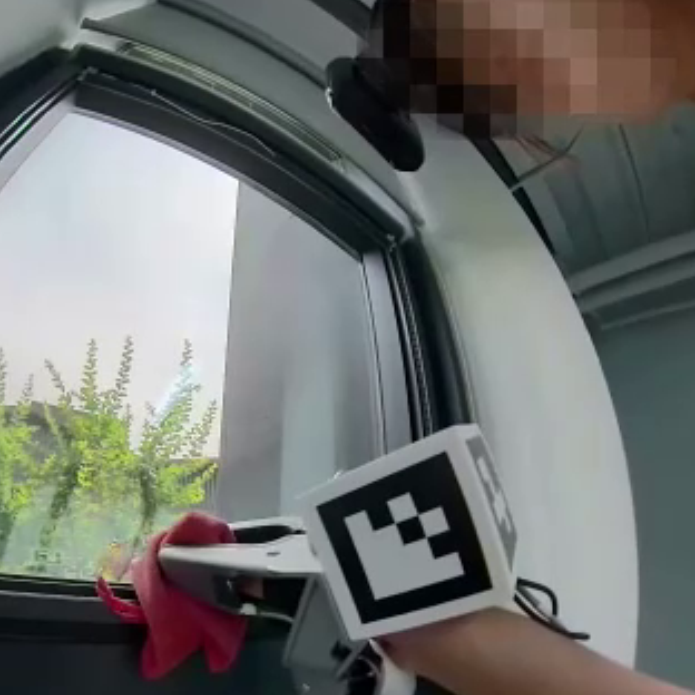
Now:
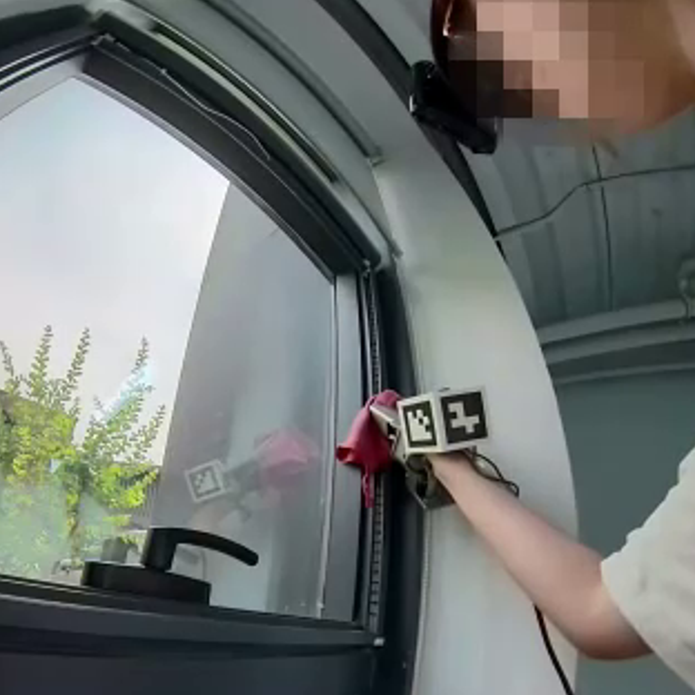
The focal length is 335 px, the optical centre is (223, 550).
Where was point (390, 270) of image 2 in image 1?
[415, 241]
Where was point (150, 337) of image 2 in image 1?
[191, 338]
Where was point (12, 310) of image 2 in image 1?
[57, 334]
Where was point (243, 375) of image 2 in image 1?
[282, 364]
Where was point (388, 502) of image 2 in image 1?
hidden
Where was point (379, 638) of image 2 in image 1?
hidden
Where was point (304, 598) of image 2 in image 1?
hidden
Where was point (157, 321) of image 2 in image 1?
[193, 324]
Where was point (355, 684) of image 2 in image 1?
hidden
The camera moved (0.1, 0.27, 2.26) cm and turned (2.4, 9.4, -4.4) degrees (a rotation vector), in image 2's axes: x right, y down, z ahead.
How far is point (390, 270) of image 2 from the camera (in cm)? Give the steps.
In image 1: (415, 241)
Lens distortion: too large to triangulate
Estimated depth ≈ 56.6 cm
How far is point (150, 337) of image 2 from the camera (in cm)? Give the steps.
In image 1: (191, 338)
Lens distortion: too large to triangulate
Estimated depth ≈ 36.7 cm
